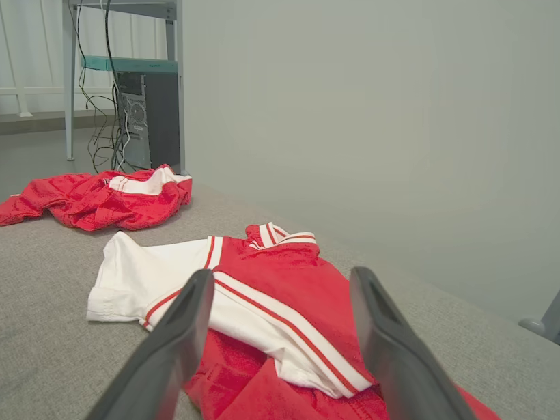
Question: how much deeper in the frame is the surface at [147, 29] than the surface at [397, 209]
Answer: 53.1 inches

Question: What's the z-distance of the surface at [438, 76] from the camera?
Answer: 20.6 inches

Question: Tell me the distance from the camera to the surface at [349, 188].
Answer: 26.4 inches

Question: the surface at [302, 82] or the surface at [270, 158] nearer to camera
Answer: the surface at [302, 82]

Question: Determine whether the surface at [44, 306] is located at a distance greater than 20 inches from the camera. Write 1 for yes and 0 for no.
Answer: 0

